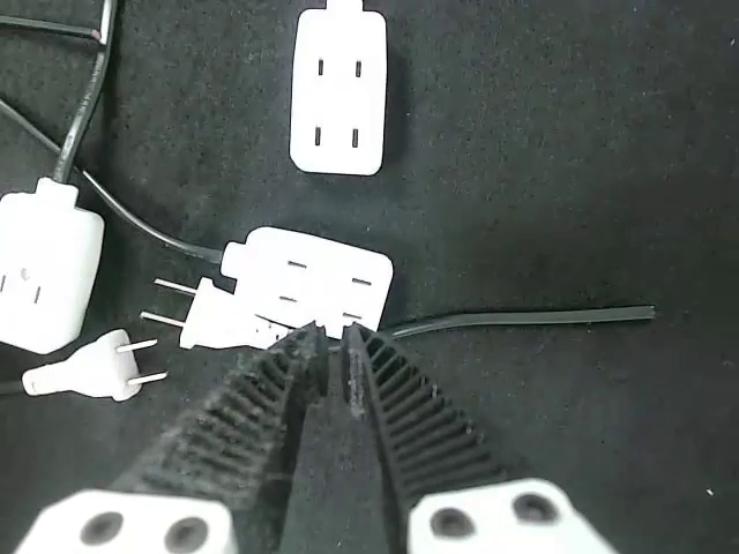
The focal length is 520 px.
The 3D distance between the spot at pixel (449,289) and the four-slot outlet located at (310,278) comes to 0.051 m.
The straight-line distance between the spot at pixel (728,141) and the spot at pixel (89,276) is 0.224 m.
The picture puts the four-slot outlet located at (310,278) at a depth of 0.171 m.
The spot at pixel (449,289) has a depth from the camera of 0.187 m.
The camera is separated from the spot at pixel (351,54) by 0.164 m.
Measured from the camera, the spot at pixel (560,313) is 0.185 m away.
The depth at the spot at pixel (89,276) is 0.180 m.
